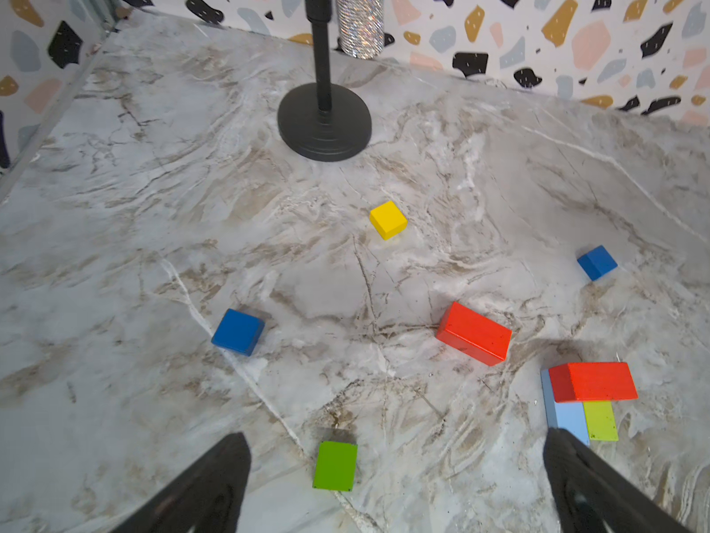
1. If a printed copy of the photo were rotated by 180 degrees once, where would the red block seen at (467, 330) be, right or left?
Left.
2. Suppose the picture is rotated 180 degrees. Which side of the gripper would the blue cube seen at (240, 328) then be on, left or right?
Right.
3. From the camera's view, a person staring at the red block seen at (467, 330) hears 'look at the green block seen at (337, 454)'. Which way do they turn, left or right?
Left.
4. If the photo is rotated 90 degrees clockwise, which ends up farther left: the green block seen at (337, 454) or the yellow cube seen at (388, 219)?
The green block.
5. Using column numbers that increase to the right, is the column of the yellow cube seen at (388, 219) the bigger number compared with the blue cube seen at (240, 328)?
Yes.
